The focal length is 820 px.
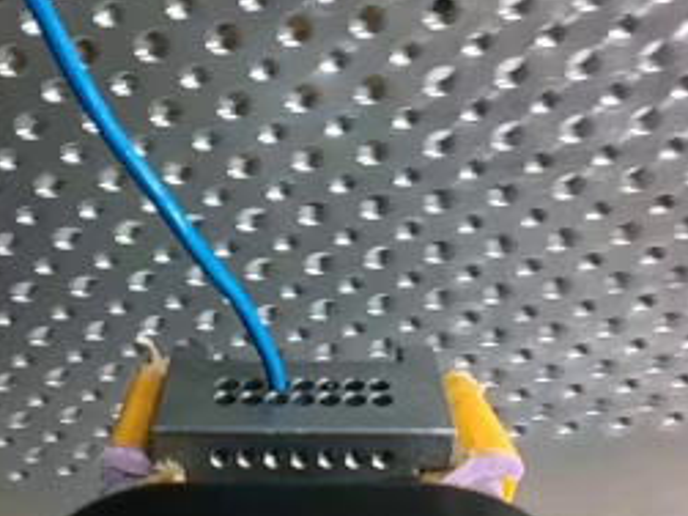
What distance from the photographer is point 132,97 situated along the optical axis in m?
0.237

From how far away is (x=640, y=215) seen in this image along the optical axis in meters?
0.272

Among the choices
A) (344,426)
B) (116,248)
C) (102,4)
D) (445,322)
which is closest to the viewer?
(344,426)

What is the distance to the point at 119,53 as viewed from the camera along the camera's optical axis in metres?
0.229

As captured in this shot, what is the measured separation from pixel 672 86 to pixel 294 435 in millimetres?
185

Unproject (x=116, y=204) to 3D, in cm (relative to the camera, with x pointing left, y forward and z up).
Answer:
(7.2, 25.7, 1.7)

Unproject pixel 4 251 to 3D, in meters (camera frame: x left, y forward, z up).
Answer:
(0.112, 0.266, 0.002)

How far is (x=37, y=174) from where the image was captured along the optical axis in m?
0.249

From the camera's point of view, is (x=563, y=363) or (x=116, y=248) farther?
(x=563, y=363)

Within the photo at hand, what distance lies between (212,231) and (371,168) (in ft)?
0.182

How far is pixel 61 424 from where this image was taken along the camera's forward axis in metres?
0.312

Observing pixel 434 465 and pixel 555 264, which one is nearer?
pixel 434 465

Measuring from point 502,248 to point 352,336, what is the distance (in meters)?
0.061

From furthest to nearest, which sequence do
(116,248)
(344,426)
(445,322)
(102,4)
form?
(445,322) → (116,248) → (102,4) → (344,426)

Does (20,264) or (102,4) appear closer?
(102,4)

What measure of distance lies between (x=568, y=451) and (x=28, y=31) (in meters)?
0.251

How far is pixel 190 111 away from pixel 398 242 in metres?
0.080

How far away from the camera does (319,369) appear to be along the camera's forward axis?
0.399 feet

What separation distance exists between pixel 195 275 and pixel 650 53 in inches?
6.12

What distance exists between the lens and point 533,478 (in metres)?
0.345

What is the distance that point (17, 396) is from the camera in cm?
30.2

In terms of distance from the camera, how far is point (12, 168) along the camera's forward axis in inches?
9.76

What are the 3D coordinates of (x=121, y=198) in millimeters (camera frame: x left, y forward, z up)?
(70, 256, 19)
